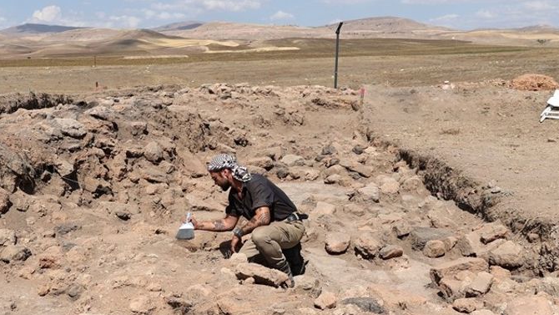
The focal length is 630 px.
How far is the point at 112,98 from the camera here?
12.9 metres

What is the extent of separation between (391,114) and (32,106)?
27.7 feet

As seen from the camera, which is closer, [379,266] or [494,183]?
[379,266]

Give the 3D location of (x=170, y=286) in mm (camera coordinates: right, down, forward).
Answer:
(-919, 1087, 5234)

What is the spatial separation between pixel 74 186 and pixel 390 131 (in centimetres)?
782

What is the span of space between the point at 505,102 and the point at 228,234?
35.2 feet

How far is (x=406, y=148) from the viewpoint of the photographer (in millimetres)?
12082

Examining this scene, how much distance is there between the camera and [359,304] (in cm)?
509

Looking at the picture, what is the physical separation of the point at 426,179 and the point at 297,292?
19.5ft

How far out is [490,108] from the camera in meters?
15.6

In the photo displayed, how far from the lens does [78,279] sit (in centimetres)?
560

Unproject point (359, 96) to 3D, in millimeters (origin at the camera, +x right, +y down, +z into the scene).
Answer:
(2004, -1564, 16904)

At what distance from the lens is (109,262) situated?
5.87 meters

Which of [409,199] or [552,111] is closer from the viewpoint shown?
[409,199]

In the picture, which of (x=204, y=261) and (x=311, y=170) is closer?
(x=204, y=261)

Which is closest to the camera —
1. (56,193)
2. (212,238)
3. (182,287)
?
(182,287)

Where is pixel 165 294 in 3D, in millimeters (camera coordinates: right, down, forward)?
(-938, 1130, 5099)

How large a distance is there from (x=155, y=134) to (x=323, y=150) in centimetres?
355

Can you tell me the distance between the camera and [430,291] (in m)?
6.16

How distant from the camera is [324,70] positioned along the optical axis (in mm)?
35669

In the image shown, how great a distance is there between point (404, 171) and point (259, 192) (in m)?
6.03

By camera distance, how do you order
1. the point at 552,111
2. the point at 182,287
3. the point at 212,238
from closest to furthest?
1. the point at 182,287
2. the point at 212,238
3. the point at 552,111

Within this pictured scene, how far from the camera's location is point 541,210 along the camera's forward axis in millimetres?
7623
